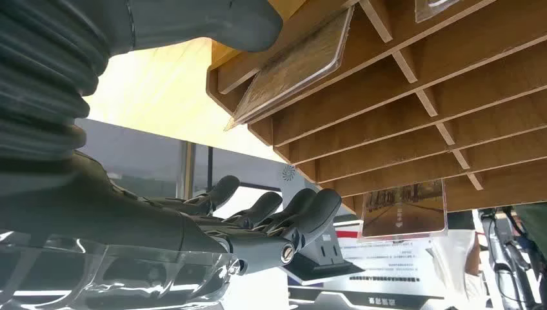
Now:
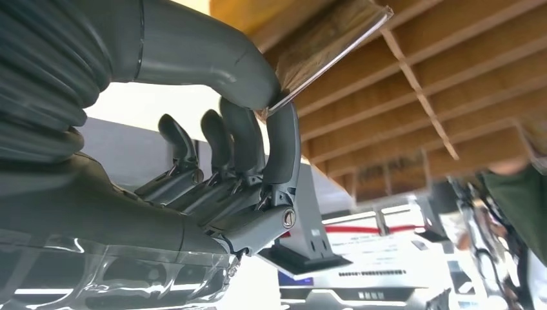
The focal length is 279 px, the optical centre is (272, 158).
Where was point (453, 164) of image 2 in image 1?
[477, 197]
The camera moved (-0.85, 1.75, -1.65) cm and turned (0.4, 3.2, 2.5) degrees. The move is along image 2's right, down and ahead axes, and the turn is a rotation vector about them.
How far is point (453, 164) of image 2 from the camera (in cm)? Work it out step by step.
Match in image 1: (477, 197)
Lens distortion: small
Corrected for the turn = (477, 197) rotated by (-0.4, -3.2, -2.5) degrees = (456, 189)
Parallax in y = 189 - 164 = 25 px
Pixels from centre = 189 - 158 = 31 px
Depth = (focal length × move down - pixels from centre × move ahead) / parallax = (279 × 1.75 - 31 × (-1.65)) / 25 = (488.25 - (-51.15)) / 25 = 539.4 / 25 = 21.6 cm
